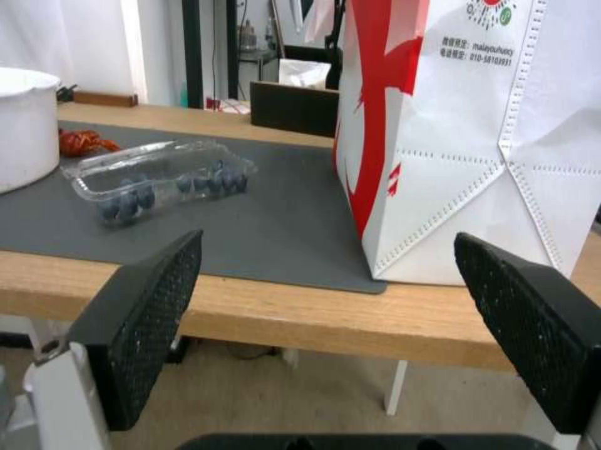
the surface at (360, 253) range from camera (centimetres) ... 31.8
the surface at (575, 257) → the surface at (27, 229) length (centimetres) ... 53.6
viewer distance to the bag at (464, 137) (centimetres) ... 23.7
